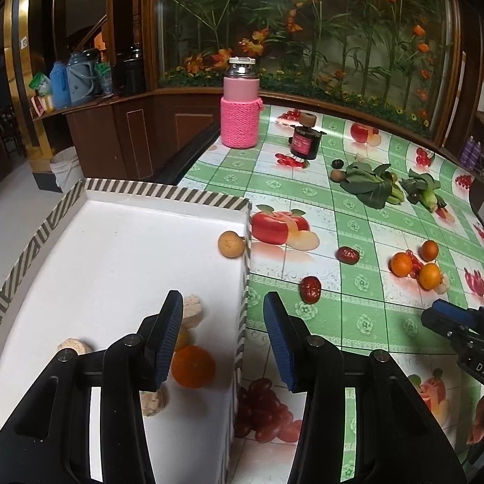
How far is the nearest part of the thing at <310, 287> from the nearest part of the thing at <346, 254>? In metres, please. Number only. 0.055
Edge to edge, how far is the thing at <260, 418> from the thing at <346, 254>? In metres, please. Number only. 0.180
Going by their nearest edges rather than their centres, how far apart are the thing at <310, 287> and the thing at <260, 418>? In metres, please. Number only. 0.106
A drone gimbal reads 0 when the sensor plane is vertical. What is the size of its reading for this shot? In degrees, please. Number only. 47
